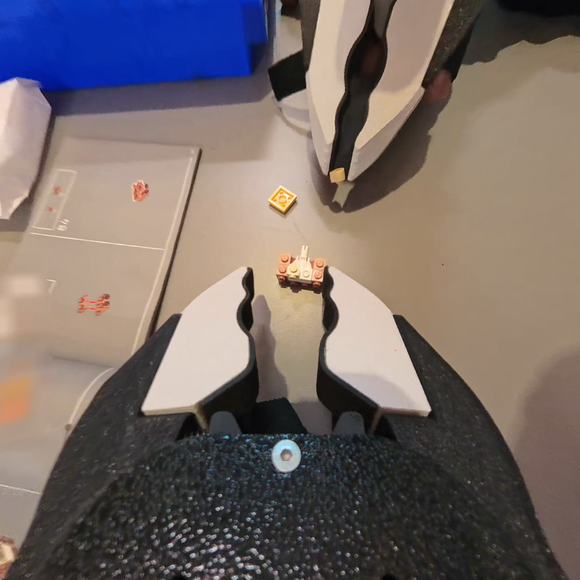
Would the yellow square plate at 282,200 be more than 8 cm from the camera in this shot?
yes

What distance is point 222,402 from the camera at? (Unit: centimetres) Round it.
7 cm

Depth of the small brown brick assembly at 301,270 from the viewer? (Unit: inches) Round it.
6 in

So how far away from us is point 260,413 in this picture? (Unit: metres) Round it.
0.16 m

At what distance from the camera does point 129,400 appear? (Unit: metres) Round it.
0.06 m

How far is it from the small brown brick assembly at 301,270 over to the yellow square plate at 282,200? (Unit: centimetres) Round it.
6 cm

